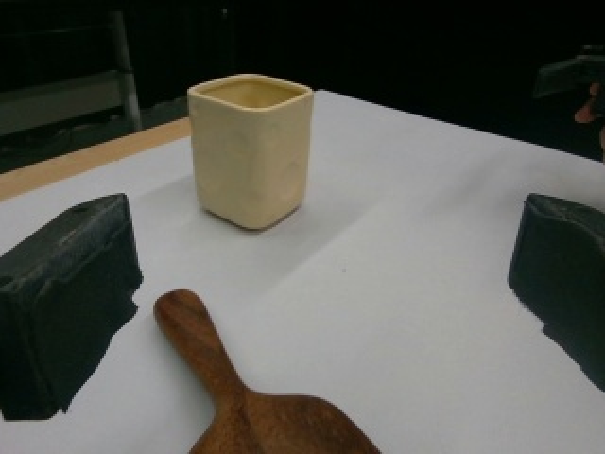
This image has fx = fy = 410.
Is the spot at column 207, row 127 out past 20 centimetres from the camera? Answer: yes
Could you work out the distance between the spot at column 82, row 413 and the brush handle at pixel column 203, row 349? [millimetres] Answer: 70 millimetres
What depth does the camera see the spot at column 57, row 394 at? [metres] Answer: 0.067 metres
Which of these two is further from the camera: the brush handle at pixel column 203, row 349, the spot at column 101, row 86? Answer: the spot at column 101, row 86
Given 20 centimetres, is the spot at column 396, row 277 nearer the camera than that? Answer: no
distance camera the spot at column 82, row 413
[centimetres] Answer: 20.9 centimetres
